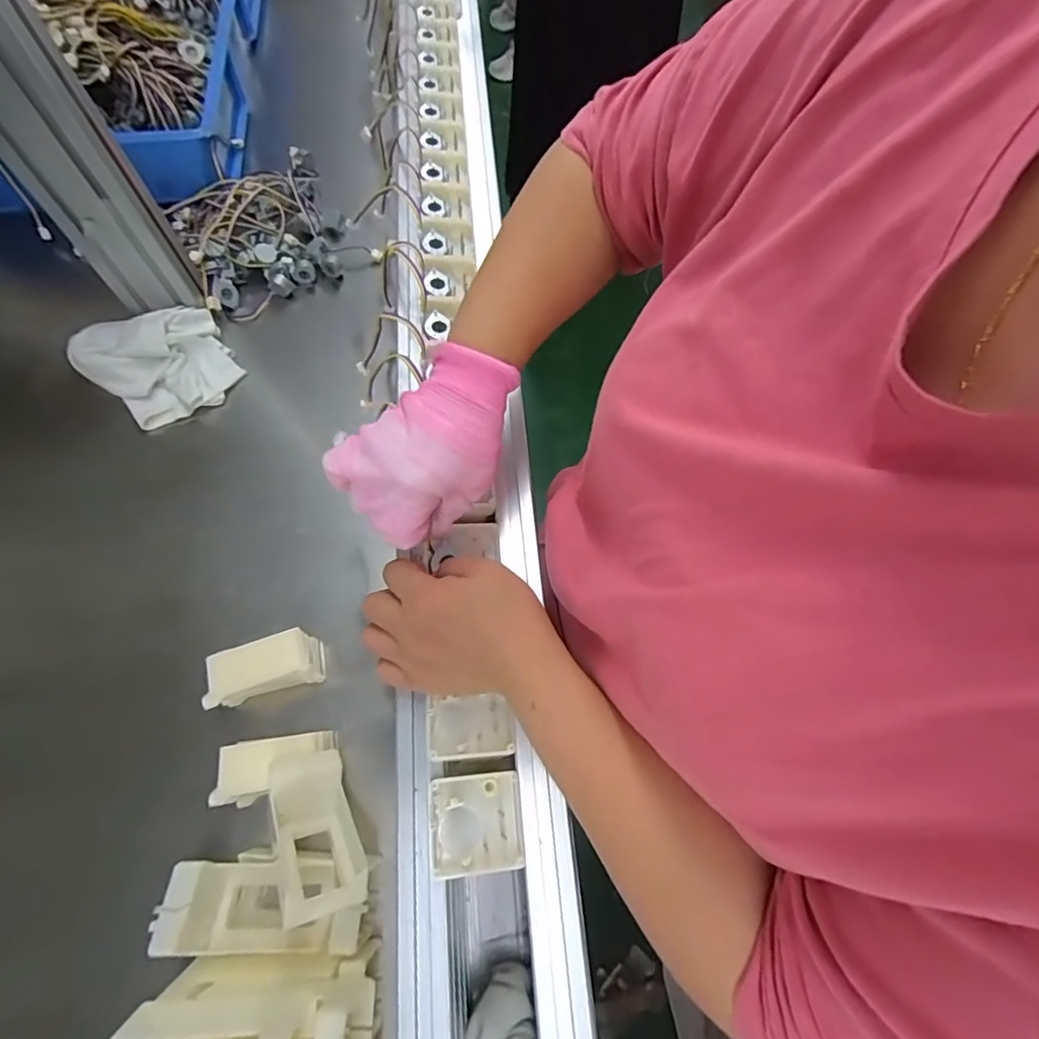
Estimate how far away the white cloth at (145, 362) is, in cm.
57.8
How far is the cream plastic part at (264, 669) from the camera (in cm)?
45.0
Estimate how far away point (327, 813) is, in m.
0.354
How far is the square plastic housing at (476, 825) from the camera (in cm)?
30.8
